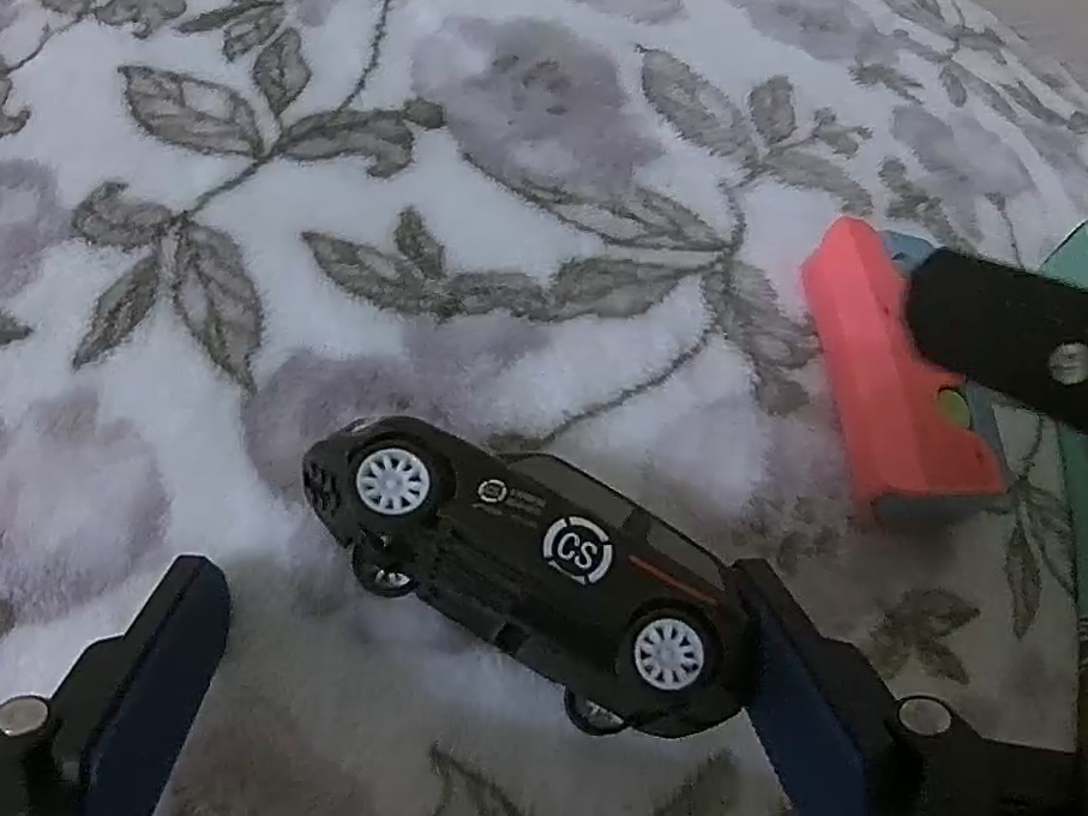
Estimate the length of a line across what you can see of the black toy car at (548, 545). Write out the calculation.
Physical size ≈ 2.9 cm
Edges: (485, 643), (593, 478)
Size in the image = √((593 - 485)² + (643 - 478)²) = 197 px
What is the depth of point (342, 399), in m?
0.139
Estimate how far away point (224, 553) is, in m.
0.121
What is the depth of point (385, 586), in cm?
11.8
